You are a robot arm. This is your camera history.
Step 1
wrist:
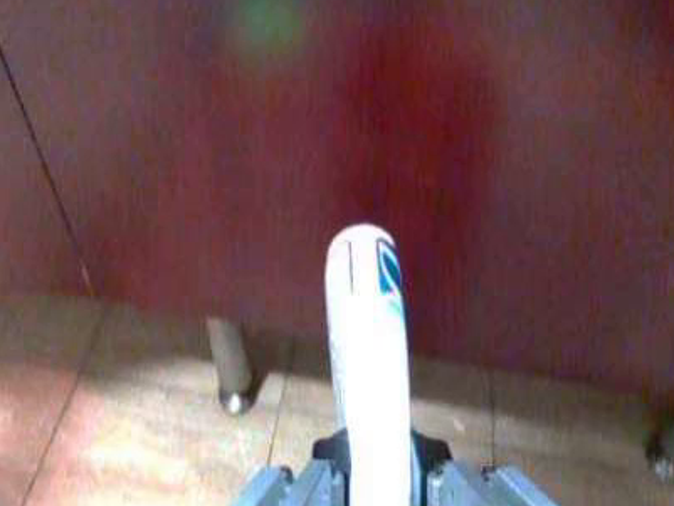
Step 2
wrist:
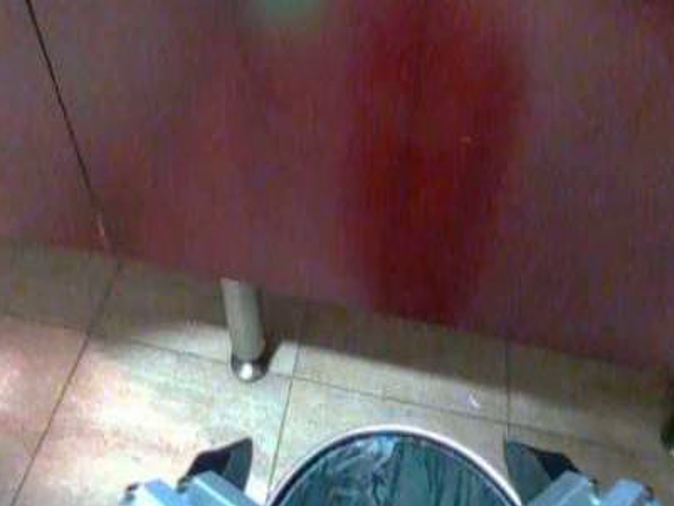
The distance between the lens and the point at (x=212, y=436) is 28.8 in.
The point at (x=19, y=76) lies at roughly 19.1 in from the camera.
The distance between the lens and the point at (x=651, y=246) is 18.2 in.
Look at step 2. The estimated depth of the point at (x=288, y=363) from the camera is 31.5 in.
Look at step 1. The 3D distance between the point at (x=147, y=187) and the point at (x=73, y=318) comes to 17.5 in.
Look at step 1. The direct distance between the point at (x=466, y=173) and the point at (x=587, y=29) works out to 4.7 in.
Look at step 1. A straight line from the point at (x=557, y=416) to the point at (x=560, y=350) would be 10.7 in long.
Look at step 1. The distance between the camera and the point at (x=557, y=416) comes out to 30.5 in.
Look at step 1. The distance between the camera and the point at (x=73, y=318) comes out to 34.0 in.
